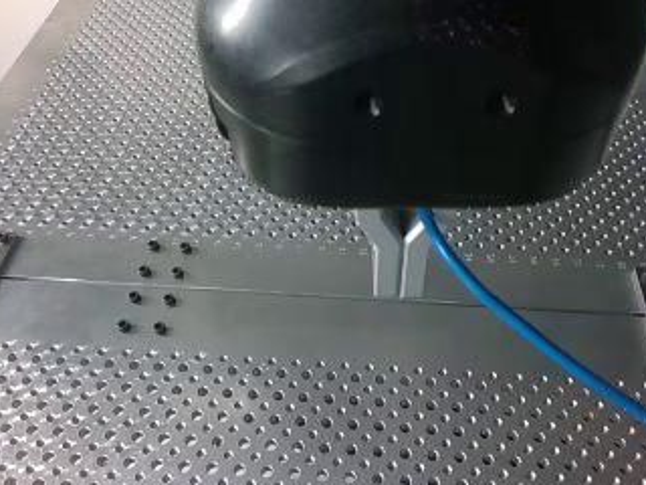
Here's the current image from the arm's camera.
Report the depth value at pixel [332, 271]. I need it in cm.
56.1 centimeters.

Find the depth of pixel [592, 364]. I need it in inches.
19.3 inches.

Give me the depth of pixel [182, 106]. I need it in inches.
28.8 inches.

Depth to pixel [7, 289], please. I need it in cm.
55.5 centimeters.

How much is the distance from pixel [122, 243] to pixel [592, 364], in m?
0.432 meters.

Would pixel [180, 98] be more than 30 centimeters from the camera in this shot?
Yes.

